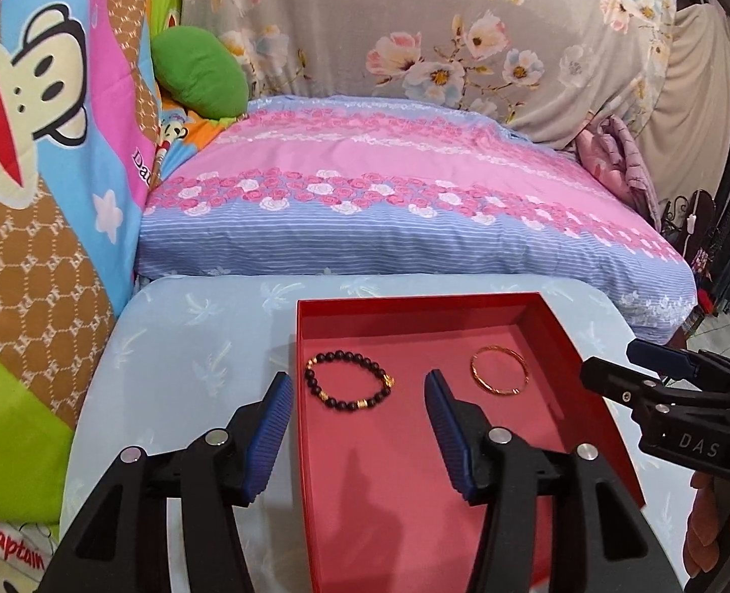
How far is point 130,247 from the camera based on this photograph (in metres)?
0.293

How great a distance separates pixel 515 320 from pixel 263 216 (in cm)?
31.0

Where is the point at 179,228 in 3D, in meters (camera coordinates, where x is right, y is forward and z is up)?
(-0.228, 0.327, 0.083)

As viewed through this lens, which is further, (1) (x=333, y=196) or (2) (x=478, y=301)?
(1) (x=333, y=196)

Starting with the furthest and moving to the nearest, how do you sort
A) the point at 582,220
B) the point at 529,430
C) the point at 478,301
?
the point at 582,220 > the point at 478,301 > the point at 529,430

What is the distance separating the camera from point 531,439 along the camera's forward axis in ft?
0.708

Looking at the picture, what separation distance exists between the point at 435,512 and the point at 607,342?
1.002ft

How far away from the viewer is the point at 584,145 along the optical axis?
0.861 m

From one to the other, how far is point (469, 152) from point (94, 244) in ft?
2.436

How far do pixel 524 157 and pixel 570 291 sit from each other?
593 mm

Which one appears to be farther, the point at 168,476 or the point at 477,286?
the point at 477,286

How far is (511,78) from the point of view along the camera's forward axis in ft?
2.677

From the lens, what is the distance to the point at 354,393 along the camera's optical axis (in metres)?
0.238

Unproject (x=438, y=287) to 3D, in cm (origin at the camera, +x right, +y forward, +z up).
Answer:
(8.3, 34.5, 1.0)

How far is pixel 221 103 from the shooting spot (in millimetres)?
594

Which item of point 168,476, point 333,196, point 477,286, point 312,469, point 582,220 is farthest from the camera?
point 582,220

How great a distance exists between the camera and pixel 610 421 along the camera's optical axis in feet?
0.582

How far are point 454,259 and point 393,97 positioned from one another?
0.830m

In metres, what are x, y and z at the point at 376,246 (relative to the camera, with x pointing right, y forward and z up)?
(0.014, 0.372, 0.061)

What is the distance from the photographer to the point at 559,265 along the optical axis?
16.25 inches

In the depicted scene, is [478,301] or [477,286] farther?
[477,286]

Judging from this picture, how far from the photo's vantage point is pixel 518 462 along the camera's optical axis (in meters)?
0.063

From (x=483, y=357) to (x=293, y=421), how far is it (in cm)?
18.0
